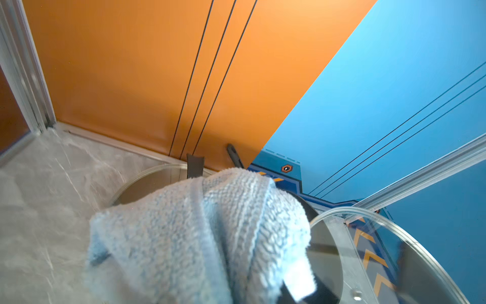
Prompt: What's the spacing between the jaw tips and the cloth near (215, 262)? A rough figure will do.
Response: roughly 3 centimetres

